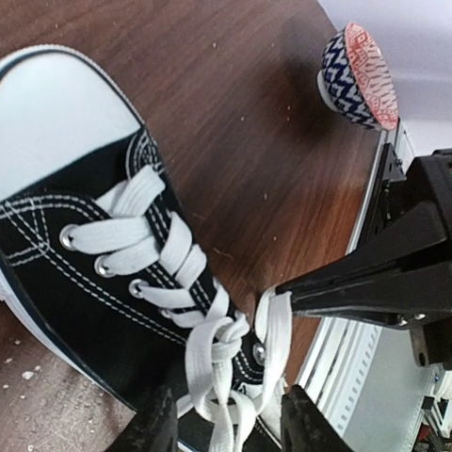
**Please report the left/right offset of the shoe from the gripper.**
left: 5.1 centimetres

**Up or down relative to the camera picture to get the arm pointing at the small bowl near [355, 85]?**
up

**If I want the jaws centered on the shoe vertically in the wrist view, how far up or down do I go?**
up: 4.2 centimetres

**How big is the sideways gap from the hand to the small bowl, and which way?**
right: 10.5 centimetres

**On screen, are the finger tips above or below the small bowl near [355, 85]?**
below

